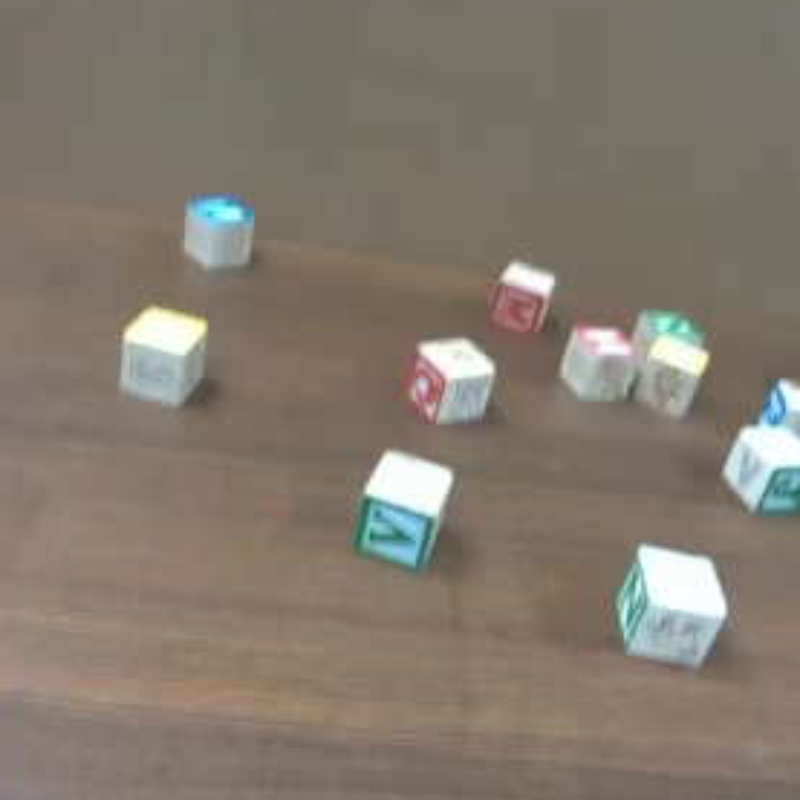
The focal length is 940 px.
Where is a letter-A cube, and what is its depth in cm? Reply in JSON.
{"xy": [454, 371], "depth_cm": 45.6}
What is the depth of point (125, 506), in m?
0.365
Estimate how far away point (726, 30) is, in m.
0.577
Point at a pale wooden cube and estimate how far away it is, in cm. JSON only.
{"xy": [674, 605], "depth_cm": 34.3}
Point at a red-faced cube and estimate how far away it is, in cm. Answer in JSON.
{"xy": [518, 310], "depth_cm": 56.7}
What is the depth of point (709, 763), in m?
0.318
